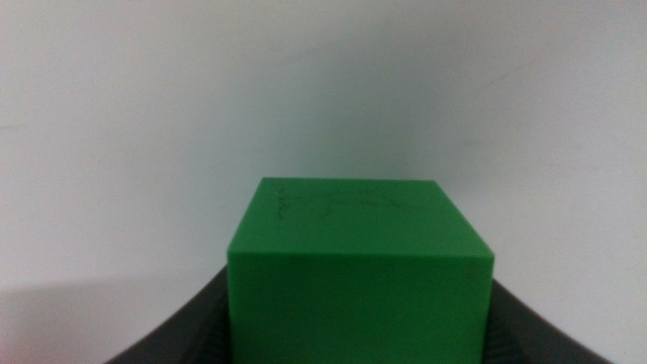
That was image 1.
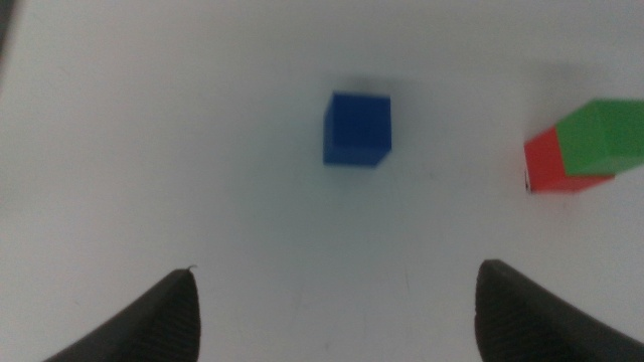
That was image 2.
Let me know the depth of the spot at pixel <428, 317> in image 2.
approx. 39.7 cm
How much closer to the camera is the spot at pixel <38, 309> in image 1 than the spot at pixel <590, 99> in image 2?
29.7 cm
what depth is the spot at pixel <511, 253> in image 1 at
approx. 17.9 cm
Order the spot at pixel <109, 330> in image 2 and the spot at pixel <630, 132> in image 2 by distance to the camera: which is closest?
the spot at pixel <109, 330> in image 2
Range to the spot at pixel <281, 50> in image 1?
approx. 16.1 cm
